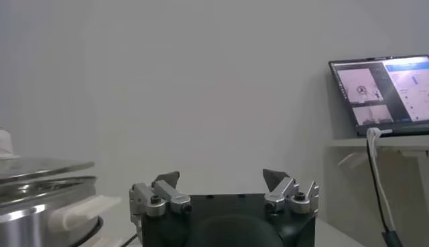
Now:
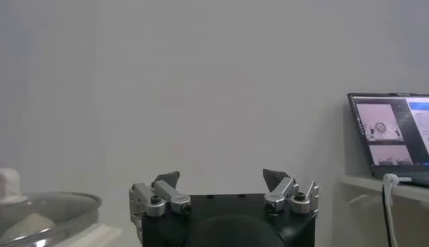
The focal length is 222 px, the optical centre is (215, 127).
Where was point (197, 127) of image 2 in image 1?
[186, 106]
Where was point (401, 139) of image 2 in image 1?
[381, 99]
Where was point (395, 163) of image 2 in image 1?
[378, 122]
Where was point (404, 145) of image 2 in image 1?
[384, 105]
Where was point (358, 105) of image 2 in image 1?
[339, 72]
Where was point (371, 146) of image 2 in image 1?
[354, 108]
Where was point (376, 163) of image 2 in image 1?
[360, 123]
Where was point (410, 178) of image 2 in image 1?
[391, 130]
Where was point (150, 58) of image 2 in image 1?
[132, 42]
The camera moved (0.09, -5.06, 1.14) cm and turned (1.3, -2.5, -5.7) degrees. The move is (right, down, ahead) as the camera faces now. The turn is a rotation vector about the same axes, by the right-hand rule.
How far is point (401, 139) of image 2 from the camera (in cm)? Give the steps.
Match in image 1: (381, 99)
Lens distortion: small
With the camera's turn undone = (381, 99) rotated by (-1.3, 2.5, 5.7) degrees = (398, 121)
Parallax in y = 121 − 139 = -18 px
Pixels from centre = 121 − 127 = -6 px
Depth = (focal length × move down − pixels from centre × move ahead) ÷ parallax = (222 × (-5.06) − (-6) × 1.14) ÷ (-18) = (-1123.32 − (-6.84)) ÷ (-18) = -1116.48 ÷ (-18) = 62.0 cm
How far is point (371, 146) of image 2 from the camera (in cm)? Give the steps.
Match in image 1: (354, 108)
Lens distortion: small
With the camera's turn undone = (354, 108) rotated by (-1.3, 2.5, 5.7) degrees = (369, 127)
Parallax in y = 127 − 146 = -19 px
Pixels from centre = 127 − 127 = 0 px
Depth = (focal length × move down − pixels from centre × move ahead) ÷ parallax = (222 × (-5.06) − 0 × 1.14) ÷ (-19) = (-1123.32 − 0) ÷ (-19) = -1123.32 ÷ (-19) = 59.1 cm
